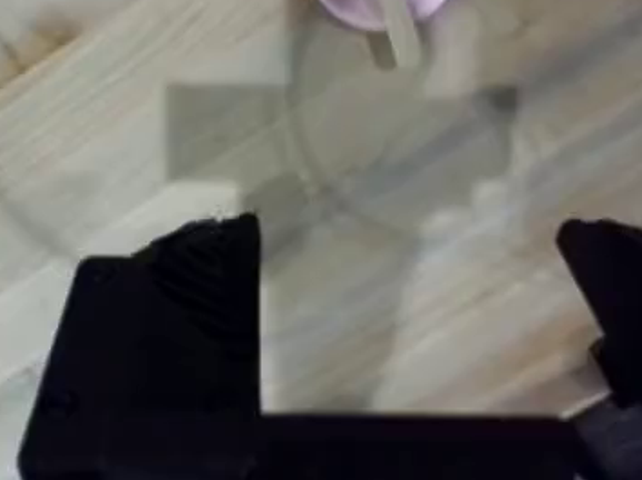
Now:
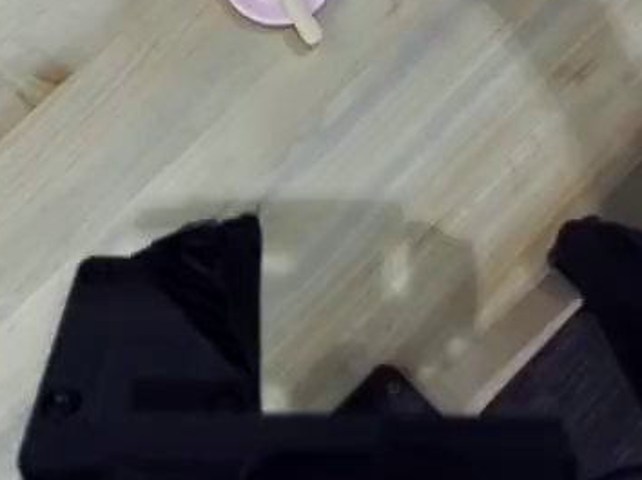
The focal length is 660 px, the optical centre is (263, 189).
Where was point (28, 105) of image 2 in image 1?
[17, 66]
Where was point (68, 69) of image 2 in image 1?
[76, 27]
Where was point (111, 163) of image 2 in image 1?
[118, 160]
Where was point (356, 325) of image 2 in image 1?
[364, 379]
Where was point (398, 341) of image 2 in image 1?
[409, 398]
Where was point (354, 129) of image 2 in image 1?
[424, 172]
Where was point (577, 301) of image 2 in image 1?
[605, 391]
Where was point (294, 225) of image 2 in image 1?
[325, 266]
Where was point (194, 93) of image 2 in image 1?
[238, 90]
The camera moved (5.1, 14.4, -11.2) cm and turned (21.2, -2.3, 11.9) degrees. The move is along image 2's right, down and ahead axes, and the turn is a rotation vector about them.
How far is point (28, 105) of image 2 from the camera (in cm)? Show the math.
Same point in image 1: (17, 66)
Lens distortion: small
Corrected for the turn = (17, 66) rotated by (-21.2, 2.3, -11.9) degrees = (49, 362)
Parallax in y = 362 − 105 = 257 px
Pixels from centre = 362 − 189 = 173 px
Depth = (focal length × move down − pixels from centre × move ahead) ÷ parallax = (660 × 14.4 − 173 × (-11.2)) ÷ 257 = (9504 − (-1937.6)) ÷ 257 = 11441.6 ÷ 257 = 44.5 cm
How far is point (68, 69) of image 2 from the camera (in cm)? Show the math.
Same point in image 1: (76, 27)
Lens distortion: small
Corrected for the turn = (76, 27) rotated by (-21.2, 2.3, -11.9) degrees = (103, 312)
Parallax in y = 312 − 69 = 243 px
Pixels from centre = 312 − 189 = 123 px
Depth = (focal length × move down − pixels from centre × move ahead) ÷ parallax = (660 × 14.4 − 123 × (-11.2)) ÷ 243 = (9504 − (-1377.6)) ÷ 243 = 10881.6 ÷ 243 = 44.8 cm
